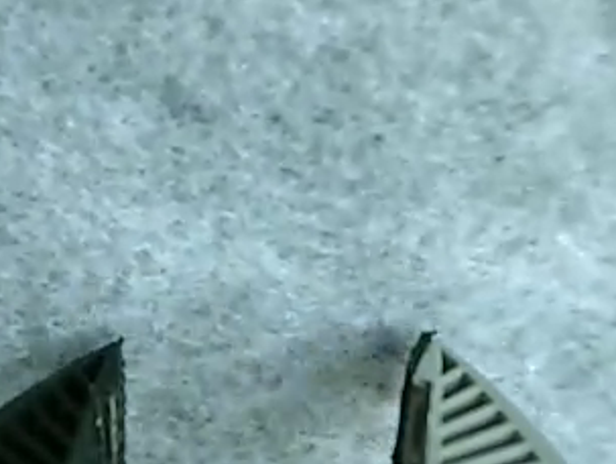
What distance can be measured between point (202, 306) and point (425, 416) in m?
0.031

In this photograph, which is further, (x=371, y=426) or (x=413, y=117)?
(x=371, y=426)

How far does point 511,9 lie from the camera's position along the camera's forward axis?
10.4cm

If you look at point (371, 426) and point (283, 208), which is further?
point (371, 426)

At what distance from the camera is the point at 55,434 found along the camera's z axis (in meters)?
0.105

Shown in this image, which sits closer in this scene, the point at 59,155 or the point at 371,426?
the point at 59,155

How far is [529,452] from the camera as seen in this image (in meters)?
0.105

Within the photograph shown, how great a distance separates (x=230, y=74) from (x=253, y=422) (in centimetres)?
5.4

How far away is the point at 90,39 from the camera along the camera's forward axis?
9.8 cm

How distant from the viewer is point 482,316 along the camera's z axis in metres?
0.127

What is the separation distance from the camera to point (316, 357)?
127mm

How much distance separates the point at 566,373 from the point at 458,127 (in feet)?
0.143

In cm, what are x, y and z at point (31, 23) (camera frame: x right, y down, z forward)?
(-2.9, -2.2, 9.6)

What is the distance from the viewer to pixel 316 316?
0.123 m

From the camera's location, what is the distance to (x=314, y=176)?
11.1cm

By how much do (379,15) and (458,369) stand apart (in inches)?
1.80

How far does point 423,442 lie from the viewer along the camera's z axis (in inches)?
4.24

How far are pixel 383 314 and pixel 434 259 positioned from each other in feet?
0.034

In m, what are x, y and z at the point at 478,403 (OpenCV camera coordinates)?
(0.020, 0.020, 0.113)

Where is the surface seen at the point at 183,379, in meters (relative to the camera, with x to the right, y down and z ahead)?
(-0.017, 0.020, 0.126)
